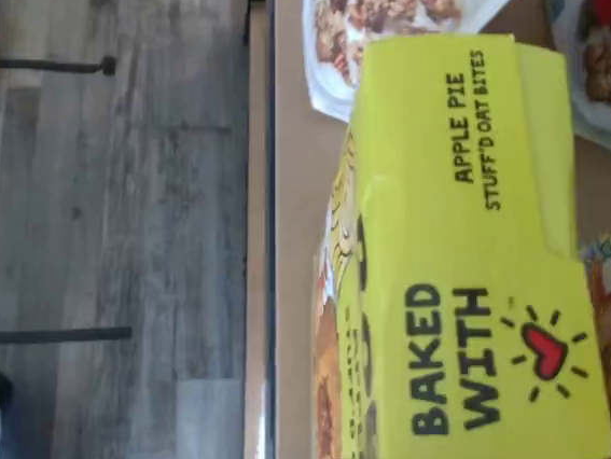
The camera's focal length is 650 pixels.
In terms of distance to the camera, between the spot at pixel (x=153, y=398) and the spot at pixel (x=167, y=81) the larger belongs to the spot at pixel (x=167, y=81).
The spot at pixel (x=29, y=231) has a depth from the camera of 40.6 in.
Relative to the camera, the spot at pixel (x=279, y=88) sits at a depth of 13.0 in.
From the spot at pixel (x=279, y=88) to the spot at pixel (x=116, y=423) it is 30.0 in.
Between the spot at pixel (x=116, y=423) and the spot at pixel (x=59, y=91), the more distant from the lens is the spot at pixel (x=59, y=91).
As far as I can tell, the spot at pixel (x=117, y=164) is 42.8 in from the camera.
